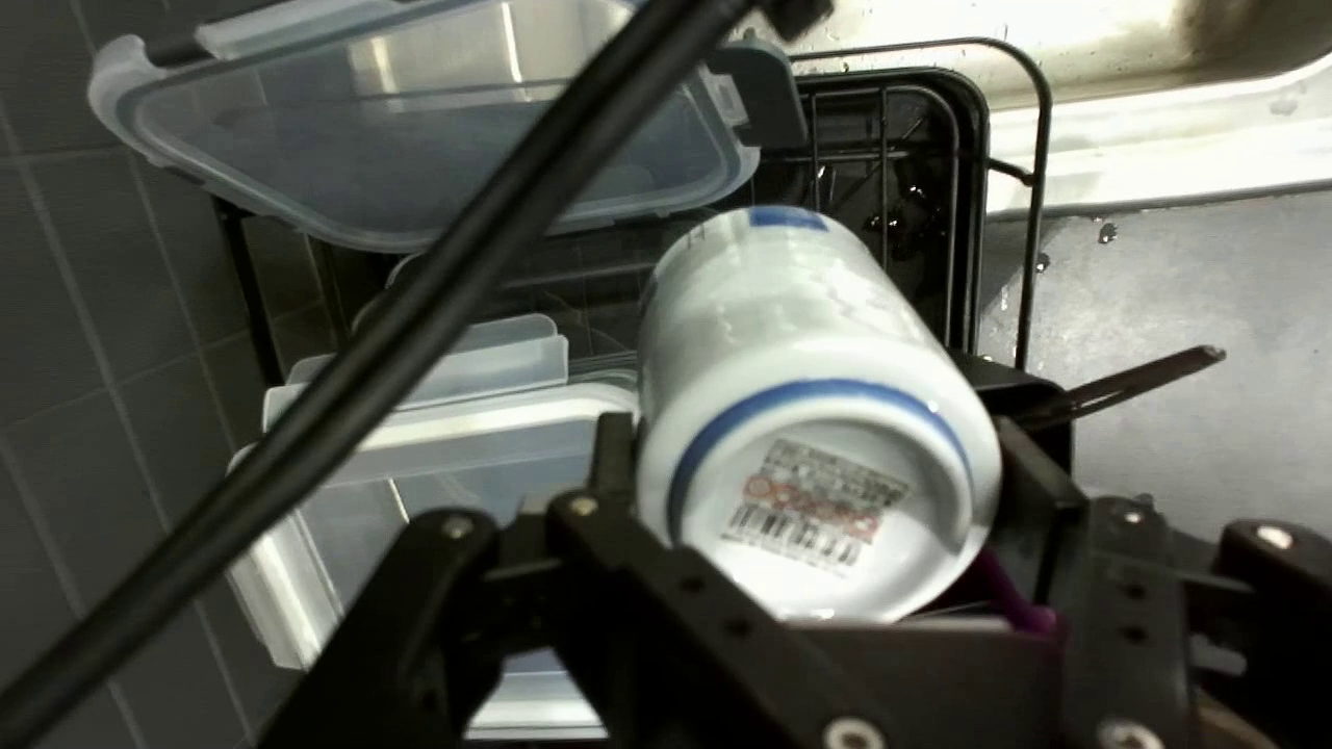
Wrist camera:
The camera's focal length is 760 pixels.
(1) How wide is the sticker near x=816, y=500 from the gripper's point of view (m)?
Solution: It measures about 0.027 m.
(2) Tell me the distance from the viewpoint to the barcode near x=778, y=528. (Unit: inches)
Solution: The depth is 5.7 in.
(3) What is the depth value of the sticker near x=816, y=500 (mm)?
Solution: 142 mm or so.
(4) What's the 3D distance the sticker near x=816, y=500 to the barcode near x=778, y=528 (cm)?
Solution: It comes to 0.9 cm.
